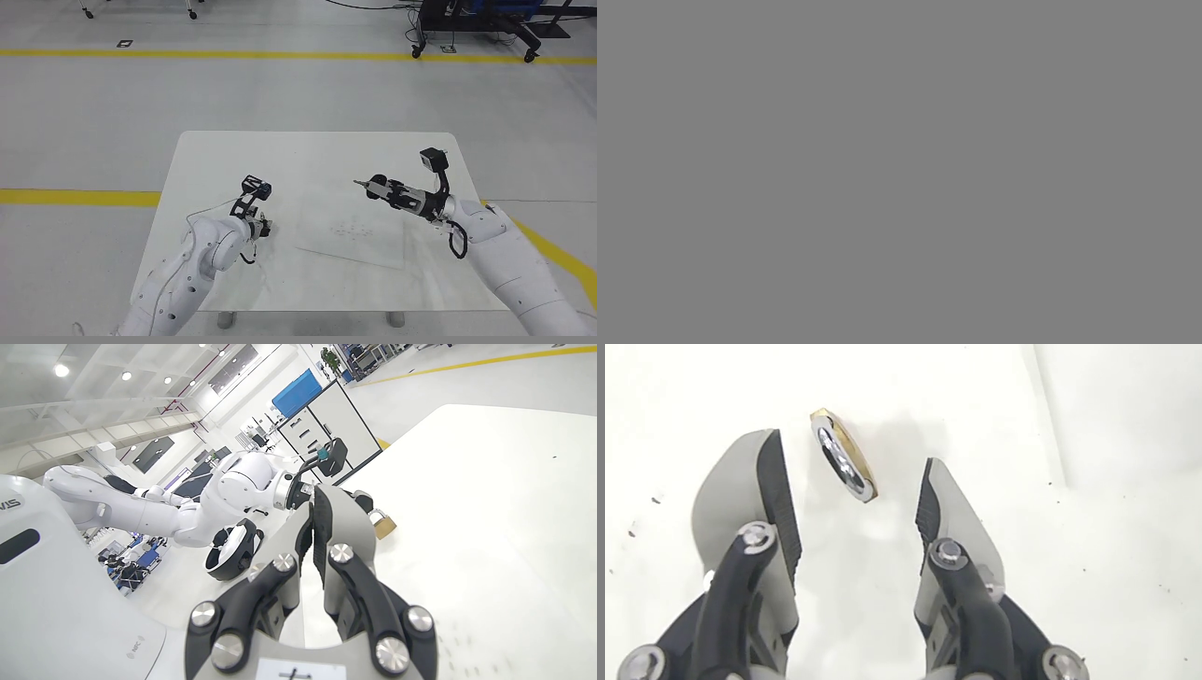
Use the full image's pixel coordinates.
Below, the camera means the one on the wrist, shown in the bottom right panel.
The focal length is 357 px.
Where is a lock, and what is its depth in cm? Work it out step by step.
Position in the image: (842, 452)
Opposite edges: (816, 411), (873, 499)
Size in pixels = √((873 - 816)² + (499 - 411)²) = 105 px
Real size ≈ 4.6 cm
Distance from the camera = focal length × real size / size in pixels = 357 × 4.6 / 105 = 15.6 cm
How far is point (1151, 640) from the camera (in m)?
0.192
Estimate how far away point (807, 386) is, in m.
0.180
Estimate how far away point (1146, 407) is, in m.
0.176
